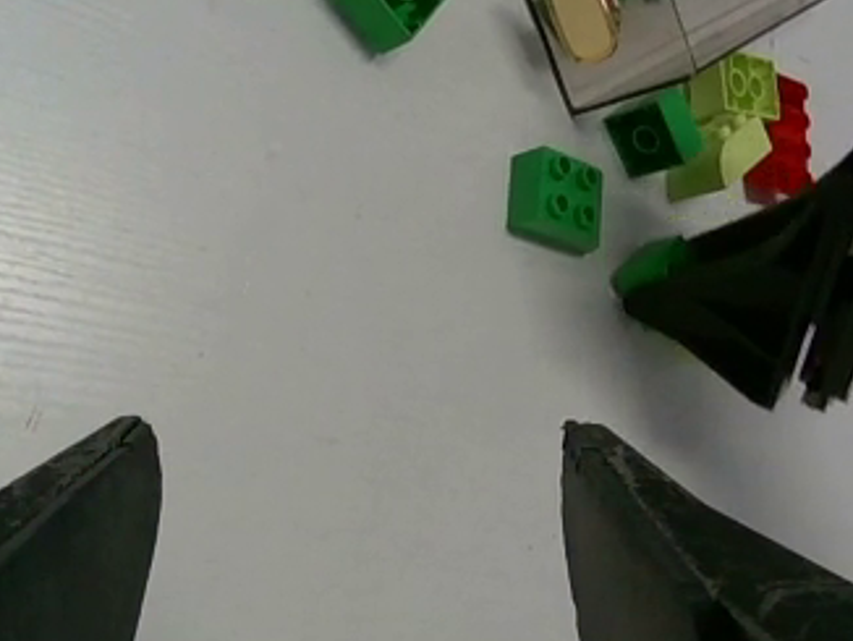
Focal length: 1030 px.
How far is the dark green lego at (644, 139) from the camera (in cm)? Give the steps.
Actual span ≈ 3.6 cm
Endpoints: (618, 150), (691, 120)
Span in the image = sqrt((691 - 618)^2 + (150 - 120)^2) = 79 px
Depth = focal length * actual span / span in the image = 1030 * 3.6 / 79 = 46.9 cm
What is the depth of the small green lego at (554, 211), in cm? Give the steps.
Actual span ≈ 4.3 cm
Endpoints: (554, 150), (554, 249)
Span in the image = 249 - 150 = 99 px
Depth = focal length * actual span / span in the image = 1030 * 4.3 / 99 = 44.7 cm
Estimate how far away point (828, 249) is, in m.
0.36
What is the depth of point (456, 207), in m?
0.41
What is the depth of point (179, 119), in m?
0.34
